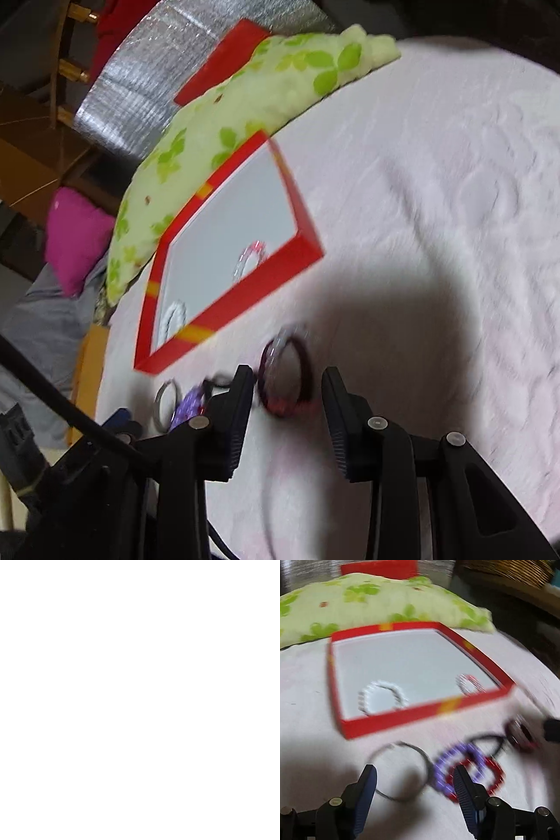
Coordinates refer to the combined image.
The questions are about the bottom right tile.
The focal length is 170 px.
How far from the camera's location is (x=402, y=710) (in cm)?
17.7

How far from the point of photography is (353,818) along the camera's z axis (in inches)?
2.39

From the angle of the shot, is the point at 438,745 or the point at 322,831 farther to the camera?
the point at 438,745

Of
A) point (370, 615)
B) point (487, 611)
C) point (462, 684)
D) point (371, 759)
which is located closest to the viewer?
point (371, 759)

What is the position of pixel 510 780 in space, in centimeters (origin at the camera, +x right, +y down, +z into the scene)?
(10.6, 8.7, 16.4)

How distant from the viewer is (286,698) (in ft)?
0.690

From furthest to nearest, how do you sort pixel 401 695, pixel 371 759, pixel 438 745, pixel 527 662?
pixel 527 662 > pixel 401 695 > pixel 438 745 > pixel 371 759

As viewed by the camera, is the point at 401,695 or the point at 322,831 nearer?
the point at 322,831

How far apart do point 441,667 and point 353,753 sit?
20.4cm

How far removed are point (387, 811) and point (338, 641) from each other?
1.118 feet

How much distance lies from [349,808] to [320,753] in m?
0.120

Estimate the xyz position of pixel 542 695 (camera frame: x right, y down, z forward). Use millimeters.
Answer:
(274, -21, 319)

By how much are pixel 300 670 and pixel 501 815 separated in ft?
1.146

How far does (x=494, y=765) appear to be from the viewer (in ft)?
0.562

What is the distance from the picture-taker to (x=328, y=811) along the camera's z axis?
59mm

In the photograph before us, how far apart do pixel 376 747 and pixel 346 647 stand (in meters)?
0.240

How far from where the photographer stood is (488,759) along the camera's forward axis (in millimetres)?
177

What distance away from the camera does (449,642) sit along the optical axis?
0.388 meters

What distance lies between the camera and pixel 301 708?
0.201 metres

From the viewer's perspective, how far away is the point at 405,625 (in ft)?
1.277

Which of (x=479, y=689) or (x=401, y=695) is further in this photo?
(x=479, y=689)

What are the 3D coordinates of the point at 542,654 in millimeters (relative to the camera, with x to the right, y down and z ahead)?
(628, -261, 719)

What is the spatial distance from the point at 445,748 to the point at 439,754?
12 millimetres
